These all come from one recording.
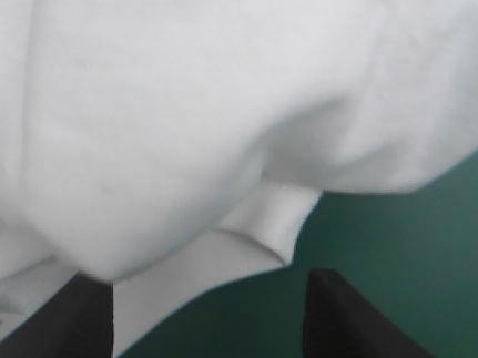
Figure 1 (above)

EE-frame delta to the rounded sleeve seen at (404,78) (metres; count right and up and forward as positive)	(0.039, 0.050, 0.008)
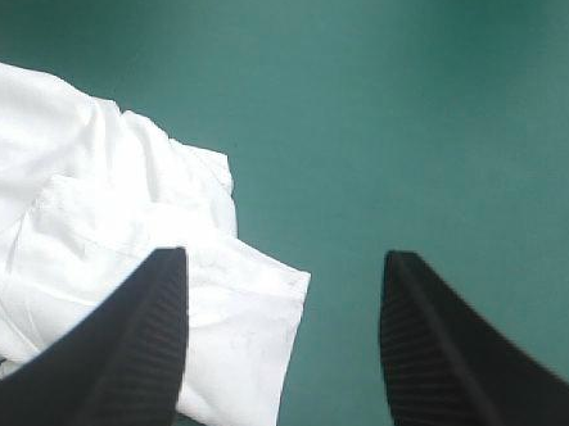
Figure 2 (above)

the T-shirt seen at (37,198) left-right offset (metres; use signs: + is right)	-0.161
